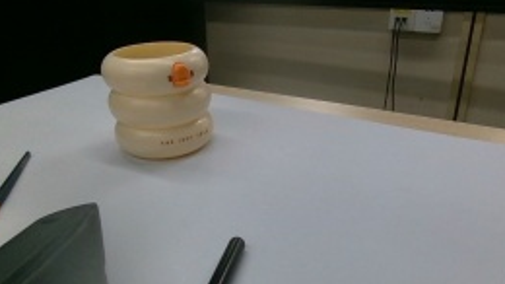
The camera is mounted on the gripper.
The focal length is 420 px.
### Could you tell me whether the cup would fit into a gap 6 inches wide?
yes

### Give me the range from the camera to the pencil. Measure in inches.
about 14.3 inches

